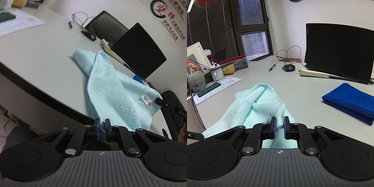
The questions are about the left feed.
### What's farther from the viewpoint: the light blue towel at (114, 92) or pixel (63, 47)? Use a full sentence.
In terms of distance to the camera, between the light blue towel at (114, 92) and pixel (63, 47) the larger belongs to pixel (63, 47).

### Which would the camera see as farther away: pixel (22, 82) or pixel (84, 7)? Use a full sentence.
Between pixel (22, 82) and pixel (84, 7), the more distant from the lens is pixel (84, 7).

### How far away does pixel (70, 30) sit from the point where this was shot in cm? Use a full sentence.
The estimated depth of pixel (70, 30) from the camera is 46.0 centimeters.

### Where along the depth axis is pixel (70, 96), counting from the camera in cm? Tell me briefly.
Pixel (70, 96) has a depth from the camera of 19.2 centimeters.

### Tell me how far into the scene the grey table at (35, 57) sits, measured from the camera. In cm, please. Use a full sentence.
Relative to the camera, the grey table at (35, 57) sits at a depth of 19.5 centimeters.

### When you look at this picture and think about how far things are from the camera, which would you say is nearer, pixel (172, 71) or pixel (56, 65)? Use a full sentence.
Of pixel (172, 71) and pixel (56, 65), the camera is closer to pixel (56, 65).

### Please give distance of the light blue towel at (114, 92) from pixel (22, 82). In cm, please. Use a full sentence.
The distance separating the light blue towel at (114, 92) and pixel (22, 82) is roughly 18.5 centimeters.

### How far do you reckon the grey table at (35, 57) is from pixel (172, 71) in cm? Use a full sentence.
The segment joining the grey table at (35, 57) and pixel (172, 71) has a length of 255.2 centimeters.

